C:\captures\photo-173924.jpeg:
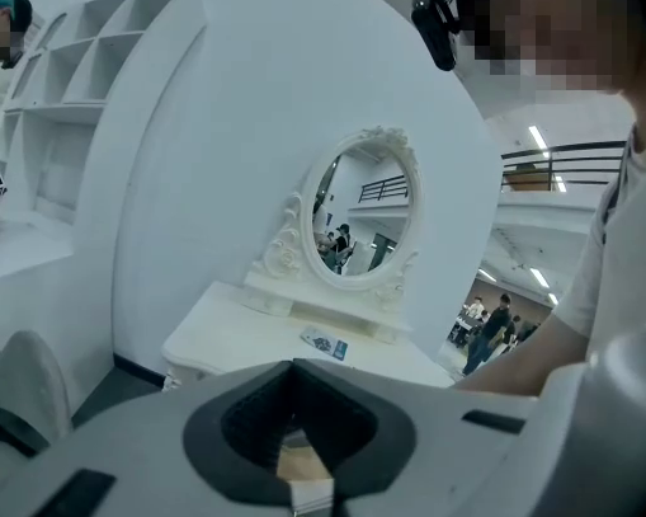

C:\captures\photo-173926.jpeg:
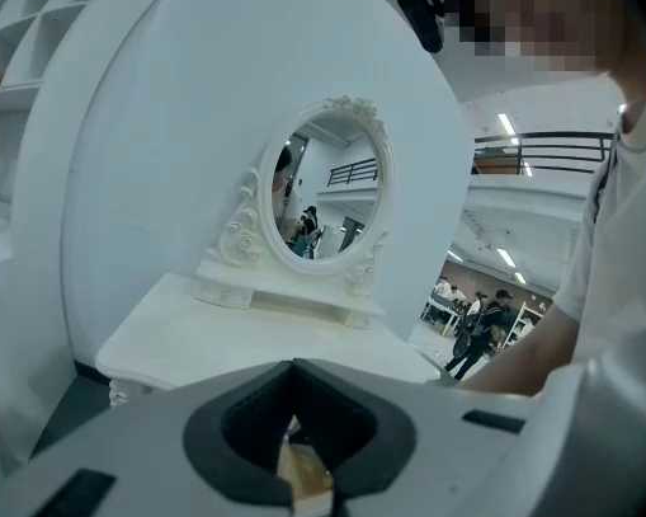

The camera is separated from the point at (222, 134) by 20.6 inches.
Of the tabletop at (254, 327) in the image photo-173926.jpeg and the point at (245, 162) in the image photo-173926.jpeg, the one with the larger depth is the point at (245, 162) in the image photo-173926.jpeg.
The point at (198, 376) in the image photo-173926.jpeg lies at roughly 10.3 inches from the camera.
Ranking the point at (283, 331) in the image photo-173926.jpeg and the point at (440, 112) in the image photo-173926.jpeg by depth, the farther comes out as the point at (440, 112) in the image photo-173926.jpeg.
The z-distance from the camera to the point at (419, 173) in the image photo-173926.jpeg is 34.5 inches.
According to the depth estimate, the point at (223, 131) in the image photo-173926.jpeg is 20.5 inches from the camera.
